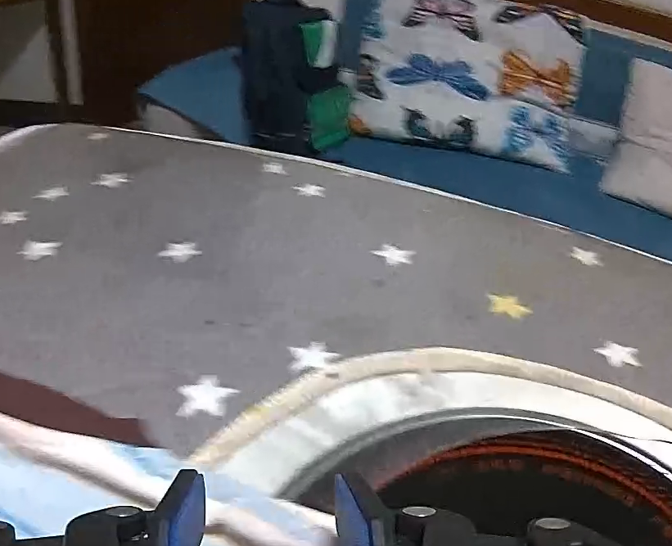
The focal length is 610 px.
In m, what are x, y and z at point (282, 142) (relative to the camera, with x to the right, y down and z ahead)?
(-0.116, -0.297, 1.364)

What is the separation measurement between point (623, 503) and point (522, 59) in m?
1.45

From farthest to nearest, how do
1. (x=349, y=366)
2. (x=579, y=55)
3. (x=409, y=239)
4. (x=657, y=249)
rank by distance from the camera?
(x=579, y=55) > (x=657, y=249) > (x=409, y=239) > (x=349, y=366)

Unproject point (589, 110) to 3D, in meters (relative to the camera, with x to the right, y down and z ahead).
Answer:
(0.688, -0.452, 1.525)

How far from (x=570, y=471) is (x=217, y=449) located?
0.16 meters

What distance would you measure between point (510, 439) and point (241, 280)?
0.18 metres

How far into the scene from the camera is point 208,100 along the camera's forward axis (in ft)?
4.13

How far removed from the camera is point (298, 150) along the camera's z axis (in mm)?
1378

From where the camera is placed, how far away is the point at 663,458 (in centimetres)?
26.5

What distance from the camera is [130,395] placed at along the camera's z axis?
0.27 meters

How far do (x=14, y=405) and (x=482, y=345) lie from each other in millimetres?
242

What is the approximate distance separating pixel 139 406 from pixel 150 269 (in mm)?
122

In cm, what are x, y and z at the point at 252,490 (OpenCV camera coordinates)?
(-3.1, 8.3, 22.3)

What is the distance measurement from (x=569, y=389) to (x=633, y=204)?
49.16 inches

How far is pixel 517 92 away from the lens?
1.49 metres

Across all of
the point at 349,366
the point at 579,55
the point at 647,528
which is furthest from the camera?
the point at 579,55

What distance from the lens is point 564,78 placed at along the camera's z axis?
1.48 m

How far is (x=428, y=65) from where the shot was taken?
152.4 cm

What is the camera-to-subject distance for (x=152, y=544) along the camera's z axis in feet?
0.29

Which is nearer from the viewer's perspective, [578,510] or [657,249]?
[578,510]

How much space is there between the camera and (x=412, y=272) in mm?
385

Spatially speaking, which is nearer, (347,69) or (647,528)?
(647,528)

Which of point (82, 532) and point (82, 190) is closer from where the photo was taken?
point (82, 532)
